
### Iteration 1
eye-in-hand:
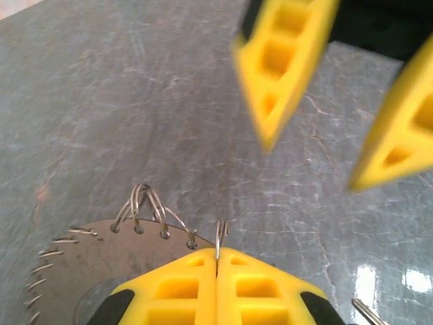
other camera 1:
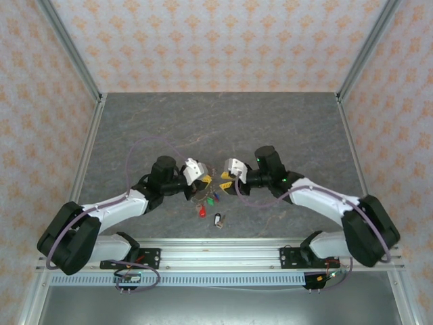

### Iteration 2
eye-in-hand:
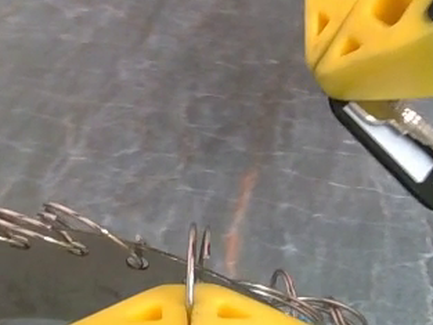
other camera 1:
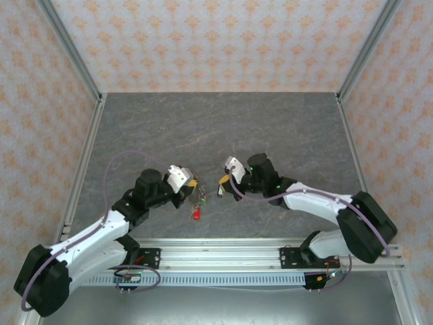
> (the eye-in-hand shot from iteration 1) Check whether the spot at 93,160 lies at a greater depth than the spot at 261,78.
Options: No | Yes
Yes
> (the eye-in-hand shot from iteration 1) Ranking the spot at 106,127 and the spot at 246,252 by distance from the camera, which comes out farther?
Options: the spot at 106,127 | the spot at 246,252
the spot at 106,127
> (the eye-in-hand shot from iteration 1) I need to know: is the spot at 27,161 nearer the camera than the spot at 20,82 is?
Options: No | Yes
Yes
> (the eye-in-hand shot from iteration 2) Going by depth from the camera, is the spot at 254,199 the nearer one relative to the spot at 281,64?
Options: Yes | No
Yes
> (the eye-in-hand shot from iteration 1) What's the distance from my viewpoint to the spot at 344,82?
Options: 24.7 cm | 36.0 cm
36.0 cm
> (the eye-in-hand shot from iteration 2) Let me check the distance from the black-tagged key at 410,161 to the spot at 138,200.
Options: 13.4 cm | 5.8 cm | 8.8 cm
13.4 cm
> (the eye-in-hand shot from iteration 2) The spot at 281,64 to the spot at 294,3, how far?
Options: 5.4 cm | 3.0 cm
5.4 cm
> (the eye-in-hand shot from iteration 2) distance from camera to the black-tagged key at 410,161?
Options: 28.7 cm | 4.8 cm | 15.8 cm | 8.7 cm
15.8 cm
